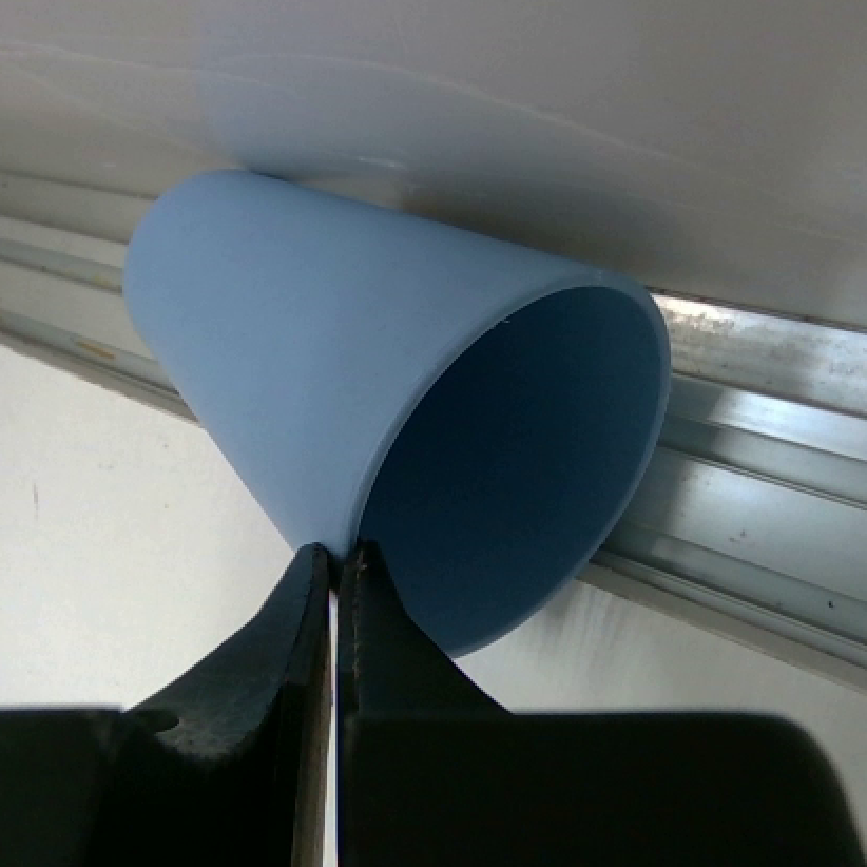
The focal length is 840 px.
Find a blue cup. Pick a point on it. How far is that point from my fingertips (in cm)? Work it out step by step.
Where the fingertips would meet: pixel (344, 563), depth ≈ 14.9 cm
Blue cup: pixel (414, 359), depth ≈ 12.7 cm
Ahead = object depth - fingertip depth = 12.7 - 14.9 = -2.2 cm
Right of the fingertips ≈ 1.1 cm
Down from the fingertips ≈ -3.4 cm
Distance = √(ahead² + right² + down²) = √((-2.2)² + 1.1² + (-3.4)²) = 4.2 cm
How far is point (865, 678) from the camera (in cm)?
17.0
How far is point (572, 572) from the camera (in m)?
0.184
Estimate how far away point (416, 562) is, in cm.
18.8
